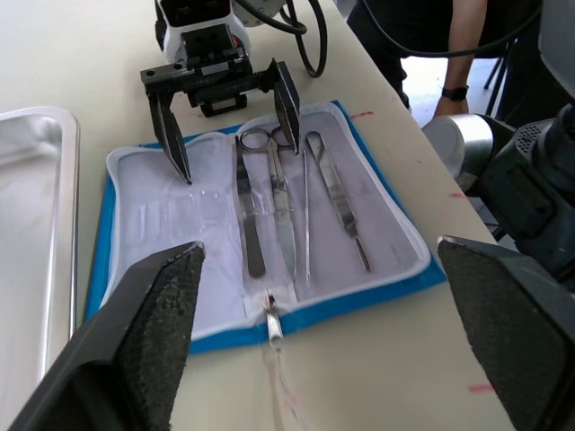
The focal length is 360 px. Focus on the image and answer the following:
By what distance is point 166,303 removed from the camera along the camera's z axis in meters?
0.072

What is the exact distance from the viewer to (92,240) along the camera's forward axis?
8.29 inches

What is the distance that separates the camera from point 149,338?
2.50 inches

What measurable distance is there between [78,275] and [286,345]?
124 millimetres

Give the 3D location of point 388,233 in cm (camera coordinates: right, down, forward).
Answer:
(5.5, 1.1, 19.3)

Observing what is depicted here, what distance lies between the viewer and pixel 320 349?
16.2 centimetres

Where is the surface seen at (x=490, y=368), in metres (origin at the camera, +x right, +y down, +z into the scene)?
(0.045, 0.034, 0.077)

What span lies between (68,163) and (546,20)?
34.2cm

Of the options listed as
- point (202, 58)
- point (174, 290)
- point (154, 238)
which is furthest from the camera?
point (202, 58)

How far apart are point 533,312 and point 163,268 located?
7.2 centimetres

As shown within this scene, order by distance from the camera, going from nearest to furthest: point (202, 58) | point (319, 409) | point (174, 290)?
point (174, 290), point (319, 409), point (202, 58)

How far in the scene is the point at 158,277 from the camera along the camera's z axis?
0.071 m

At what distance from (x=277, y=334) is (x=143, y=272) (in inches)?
4.11

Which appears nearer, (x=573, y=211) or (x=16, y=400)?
(x=16, y=400)

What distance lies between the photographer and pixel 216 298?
0.579 feet

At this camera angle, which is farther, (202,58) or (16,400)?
(202,58)

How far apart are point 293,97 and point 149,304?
20.2 centimetres

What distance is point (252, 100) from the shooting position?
0.286 m

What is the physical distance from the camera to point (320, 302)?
0.566 ft

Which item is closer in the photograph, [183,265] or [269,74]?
[183,265]

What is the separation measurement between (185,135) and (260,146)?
0.064m

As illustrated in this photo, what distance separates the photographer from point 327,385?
0.152 metres

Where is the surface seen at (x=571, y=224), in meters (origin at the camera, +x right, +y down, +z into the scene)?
(0.223, 0.008, 0.273)
